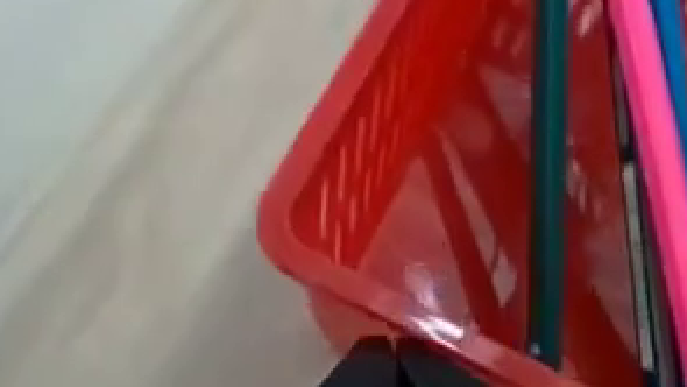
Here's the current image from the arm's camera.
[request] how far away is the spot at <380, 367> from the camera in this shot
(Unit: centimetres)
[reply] 9.1
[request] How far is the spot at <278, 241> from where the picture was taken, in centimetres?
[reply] 11.3
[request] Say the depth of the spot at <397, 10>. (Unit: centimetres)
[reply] 13.7
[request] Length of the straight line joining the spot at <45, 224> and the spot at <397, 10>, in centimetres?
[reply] 8.4
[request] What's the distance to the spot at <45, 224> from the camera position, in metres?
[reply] 0.157
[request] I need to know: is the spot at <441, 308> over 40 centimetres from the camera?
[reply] no
